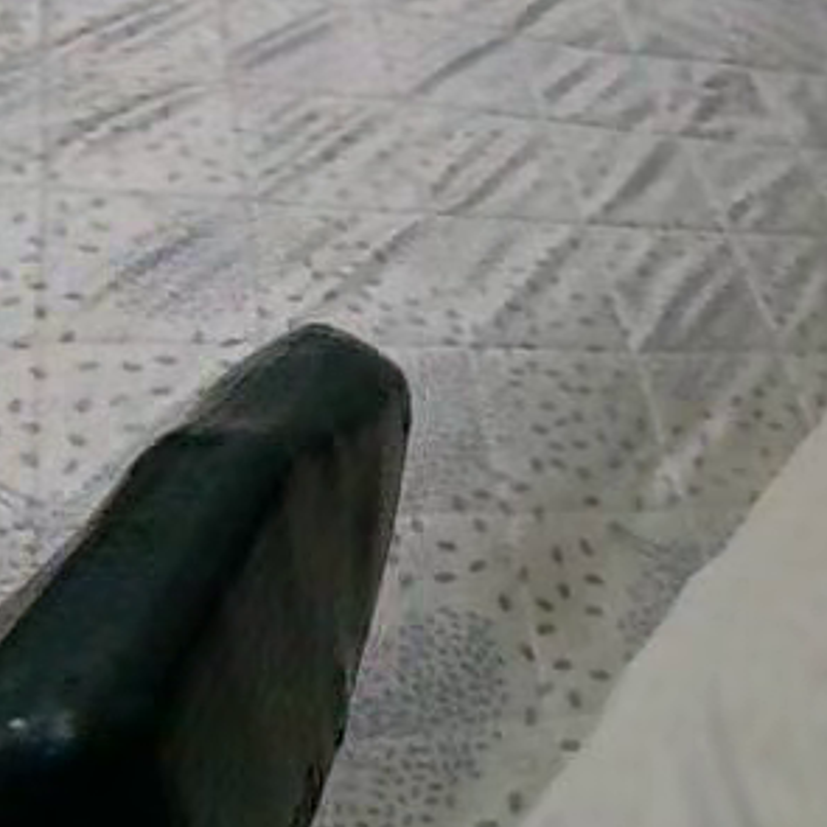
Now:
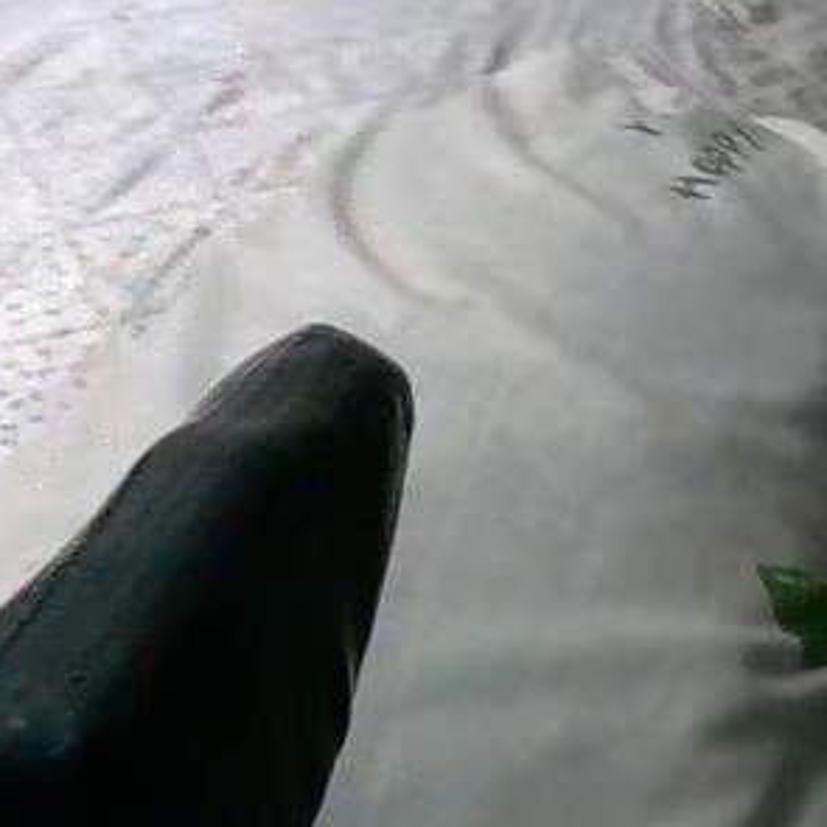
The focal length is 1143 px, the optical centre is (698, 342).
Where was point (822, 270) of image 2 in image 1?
out of view
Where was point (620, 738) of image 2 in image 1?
out of view
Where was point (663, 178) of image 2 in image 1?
out of view
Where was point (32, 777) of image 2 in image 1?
on the gripper
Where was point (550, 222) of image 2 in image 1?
out of view
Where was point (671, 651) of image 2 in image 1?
out of view
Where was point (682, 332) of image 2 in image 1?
out of view
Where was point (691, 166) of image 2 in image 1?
out of view
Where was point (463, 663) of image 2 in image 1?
out of view
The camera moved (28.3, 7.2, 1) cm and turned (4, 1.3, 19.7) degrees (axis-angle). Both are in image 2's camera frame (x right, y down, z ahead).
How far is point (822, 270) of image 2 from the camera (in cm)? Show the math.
In image 1: out of view, so can't triangulate
Estimated depth ≈ 47.7 cm
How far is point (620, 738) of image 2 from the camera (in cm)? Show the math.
In image 1: out of view, so can't triangulate
Estimated depth ≈ 29.6 cm
